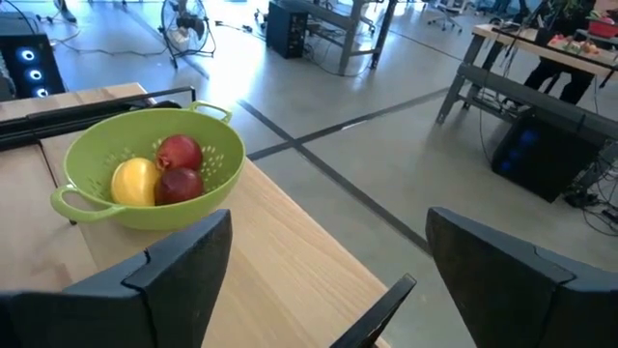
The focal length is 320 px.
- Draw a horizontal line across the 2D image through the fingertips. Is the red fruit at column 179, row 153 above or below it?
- Above.
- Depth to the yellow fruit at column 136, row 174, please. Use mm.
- Approximately 293 mm.
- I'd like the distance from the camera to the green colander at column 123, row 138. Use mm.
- Approximately 322 mm.
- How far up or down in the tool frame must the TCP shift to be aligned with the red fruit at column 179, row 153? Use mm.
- Down: 36 mm.
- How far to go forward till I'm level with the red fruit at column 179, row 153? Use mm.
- Approximately 206 mm.
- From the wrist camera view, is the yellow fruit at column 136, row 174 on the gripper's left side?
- Yes.
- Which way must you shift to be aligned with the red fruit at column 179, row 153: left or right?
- Left.
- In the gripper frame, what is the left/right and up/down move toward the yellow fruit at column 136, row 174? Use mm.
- Left: 171 mm, down: 49 mm.
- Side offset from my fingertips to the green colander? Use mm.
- Left: 201 mm.
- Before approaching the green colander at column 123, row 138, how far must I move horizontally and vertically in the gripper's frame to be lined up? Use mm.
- Left: 201 mm, down: 25 mm.
